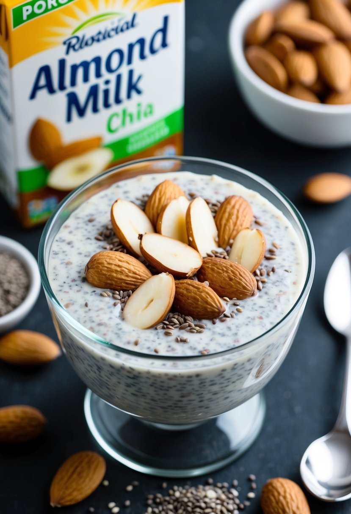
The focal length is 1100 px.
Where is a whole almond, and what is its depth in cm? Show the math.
Location: (116, 271)
Edge pixels: (85, 268), (150, 275)
Span in pixels = √((150 − 85)² + (275 − 268)²) = 65 px
Real span ≈ 2.4 cm
Distance from the camera = focal length × real span / span in pixels = 1100 × 2.4 / 65 = 40.6 cm
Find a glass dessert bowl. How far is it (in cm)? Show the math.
Location: (178, 365)
Edge pixels: (165, 157), (181, 476)
Span in pixels = √((181 − 165)² + (476 − 157)²) = 319 px
Real span ≈ 11.8 cm
Distance from the camera = focal length × real span / span in pixels = 1100 × 11.8 / 319 = 40.7 cm
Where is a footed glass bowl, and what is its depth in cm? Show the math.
Location: (164, 386)
Edge pixels: (175, 157), (175, 476)
Span in pixels = 476 − 157 = 319 px
Real span ≈ 12.0 cm
Distance from the camera = focal length × real span / span in pixels = 1100 × 12.0 / 319 = 41.4 cm
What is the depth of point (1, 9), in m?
0.446
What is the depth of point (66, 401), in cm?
46.5
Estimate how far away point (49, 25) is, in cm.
45.7
